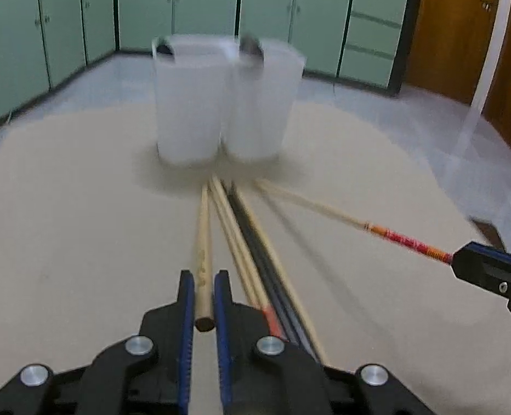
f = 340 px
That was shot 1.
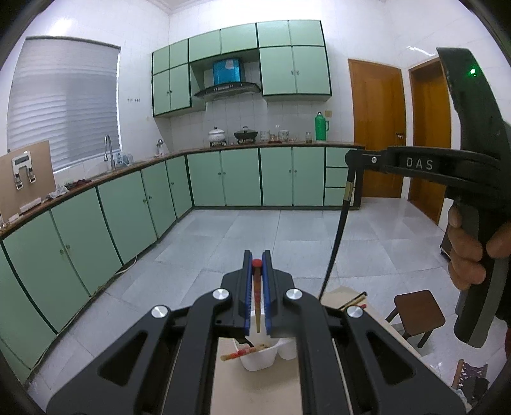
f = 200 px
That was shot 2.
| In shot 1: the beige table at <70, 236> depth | 26cm |
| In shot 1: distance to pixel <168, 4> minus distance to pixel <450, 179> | 54cm |
